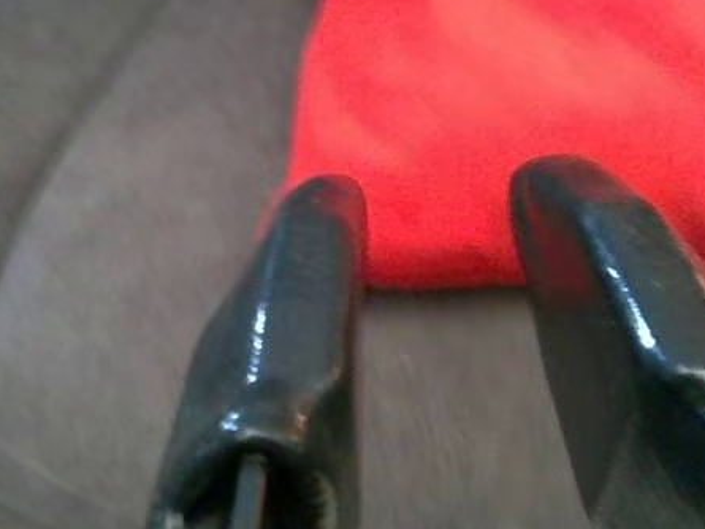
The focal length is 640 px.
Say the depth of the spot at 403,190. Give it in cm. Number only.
27.2
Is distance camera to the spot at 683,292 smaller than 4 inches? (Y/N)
Y
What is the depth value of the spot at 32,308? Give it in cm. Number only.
35.0
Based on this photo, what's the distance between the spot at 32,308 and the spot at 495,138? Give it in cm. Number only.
26.3
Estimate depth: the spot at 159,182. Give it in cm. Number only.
37.3
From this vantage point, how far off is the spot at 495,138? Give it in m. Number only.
0.262
